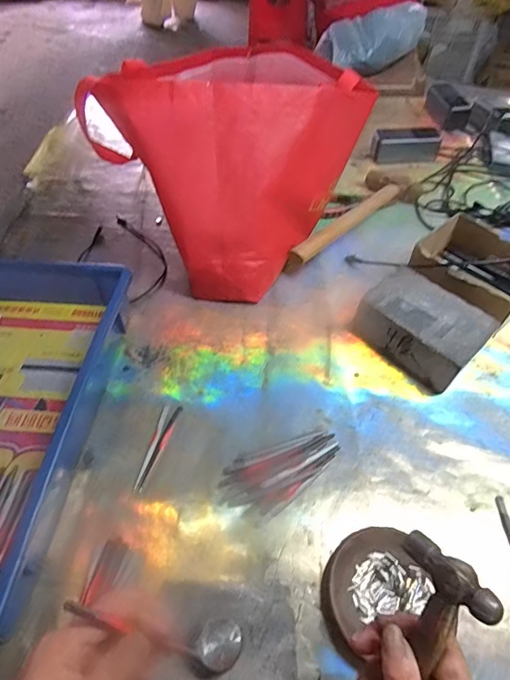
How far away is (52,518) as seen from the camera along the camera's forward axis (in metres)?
0.441

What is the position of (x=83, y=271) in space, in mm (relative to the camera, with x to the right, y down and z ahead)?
(-236, -94, 591)

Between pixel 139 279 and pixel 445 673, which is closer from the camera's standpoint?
pixel 445 673

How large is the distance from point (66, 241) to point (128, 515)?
0.482m

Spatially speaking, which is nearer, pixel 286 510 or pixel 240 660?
pixel 240 660

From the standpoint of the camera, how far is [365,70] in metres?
1.509

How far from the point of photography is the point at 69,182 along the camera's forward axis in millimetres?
853

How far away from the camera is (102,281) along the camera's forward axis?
0.596 meters

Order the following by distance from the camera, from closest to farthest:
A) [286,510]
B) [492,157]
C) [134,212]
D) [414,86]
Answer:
[286,510]
[134,212]
[492,157]
[414,86]

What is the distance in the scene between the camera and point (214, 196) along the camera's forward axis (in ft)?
1.861

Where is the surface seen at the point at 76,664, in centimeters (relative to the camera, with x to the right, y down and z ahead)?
(-10.7, 19.4, 25.7)

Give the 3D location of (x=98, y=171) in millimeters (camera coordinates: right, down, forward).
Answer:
(-319, -344, 876)

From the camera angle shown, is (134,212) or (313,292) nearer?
(313,292)

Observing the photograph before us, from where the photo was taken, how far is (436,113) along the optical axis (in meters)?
1.006

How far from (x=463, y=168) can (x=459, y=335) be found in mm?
518

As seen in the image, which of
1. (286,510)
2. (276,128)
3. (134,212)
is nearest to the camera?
(286,510)

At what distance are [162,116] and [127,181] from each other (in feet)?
1.050

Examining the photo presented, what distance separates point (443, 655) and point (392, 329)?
1.159 ft

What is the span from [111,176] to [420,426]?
71.2cm

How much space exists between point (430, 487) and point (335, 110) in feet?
1.612

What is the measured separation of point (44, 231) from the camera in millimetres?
748

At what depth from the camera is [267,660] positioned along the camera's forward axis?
344 mm

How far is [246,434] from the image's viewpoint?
1.642 ft
